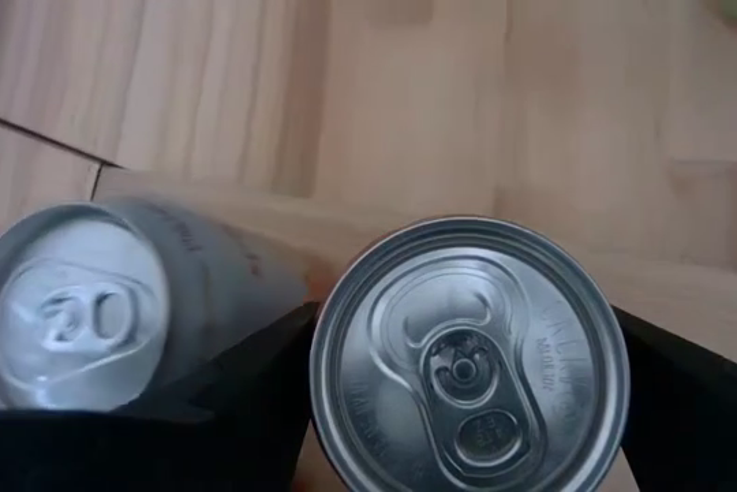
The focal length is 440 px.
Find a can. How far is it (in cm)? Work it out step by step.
Pixel: (471, 387)
Endpoints: (311, 353), (625, 353)
Apparent size = 625 - 311 = 314 px
Physical size ≈ 5.5 cm
Depth = focal length × physical size / apparent size = 440 × 5.5 / 314 = 7.7 cm
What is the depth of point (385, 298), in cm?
8.0
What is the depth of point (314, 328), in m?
0.088
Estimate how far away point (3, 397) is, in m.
0.102
